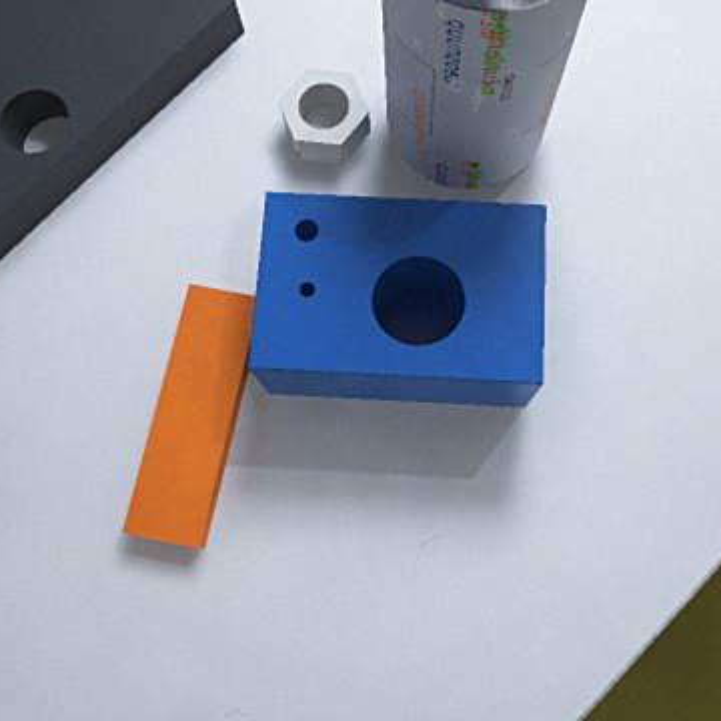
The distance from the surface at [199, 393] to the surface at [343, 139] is 11.5 cm.
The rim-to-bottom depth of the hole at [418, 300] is 3.9 cm.
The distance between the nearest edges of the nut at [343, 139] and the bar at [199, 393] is 6.5 cm.
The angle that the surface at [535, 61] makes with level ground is 90°.
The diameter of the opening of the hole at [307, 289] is 0.6 cm.
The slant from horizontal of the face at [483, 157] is 90°.
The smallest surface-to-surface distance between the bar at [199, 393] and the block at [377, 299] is 0.5 cm.
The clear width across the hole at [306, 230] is 0.9 cm.
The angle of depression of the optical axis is 76°.
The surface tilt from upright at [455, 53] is 0°.
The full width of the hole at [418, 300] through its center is 3.2 cm.
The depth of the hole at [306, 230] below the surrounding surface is 1.0 cm.
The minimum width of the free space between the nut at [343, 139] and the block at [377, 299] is 3.4 cm.
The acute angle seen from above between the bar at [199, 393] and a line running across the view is 78°.
